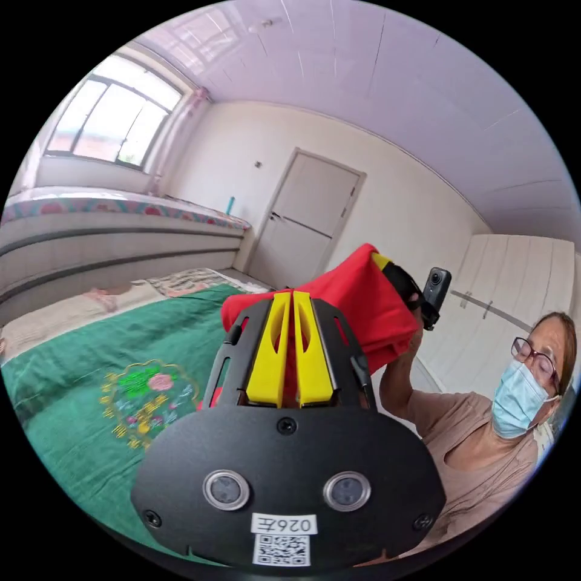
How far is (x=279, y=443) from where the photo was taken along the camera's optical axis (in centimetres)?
4.1

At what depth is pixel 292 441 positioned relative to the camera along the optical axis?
4.2cm

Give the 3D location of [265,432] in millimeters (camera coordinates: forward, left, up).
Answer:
(44, 8, -44)

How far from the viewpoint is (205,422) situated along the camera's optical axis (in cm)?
4.4

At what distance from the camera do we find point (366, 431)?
1.71 inches

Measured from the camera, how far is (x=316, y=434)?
1.73 inches

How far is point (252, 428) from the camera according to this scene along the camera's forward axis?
4.5 cm

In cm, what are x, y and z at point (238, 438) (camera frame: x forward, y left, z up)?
(4.2, 1.7, -4.5)

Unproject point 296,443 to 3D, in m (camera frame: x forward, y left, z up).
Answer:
(0.041, -0.001, -0.046)

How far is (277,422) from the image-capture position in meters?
0.048

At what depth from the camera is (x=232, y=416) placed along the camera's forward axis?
0.048m

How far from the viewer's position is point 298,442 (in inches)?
1.64
